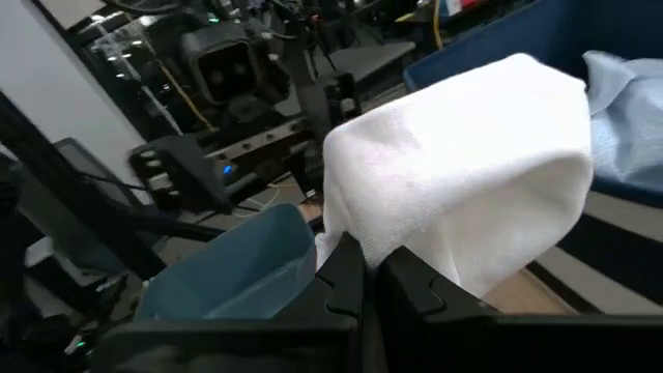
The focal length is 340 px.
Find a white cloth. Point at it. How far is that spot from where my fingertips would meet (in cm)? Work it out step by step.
Where the fingertips would meet: pixel (369, 244), depth ≈ 10.9 cm
White cloth: pixel (459, 166), depth ≈ 9.3 cm
Ahead = object depth − fingertip depth = 9.3 − 10.9 = -1.6 cm
Right of the fingertips ≈ 2.4 cm
Down from the fingertips ≈ -2.4 cm
Straight-line distance = √(ahead² + right² + down²) = √((-1.6)² + 2.4² + (-2.4)²) = 3.8 cm
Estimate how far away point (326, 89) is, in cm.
26.2
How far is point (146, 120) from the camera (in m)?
3.167
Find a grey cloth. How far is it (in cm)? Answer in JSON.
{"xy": [625, 81], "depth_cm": 31.5}
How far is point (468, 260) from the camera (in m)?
0.108
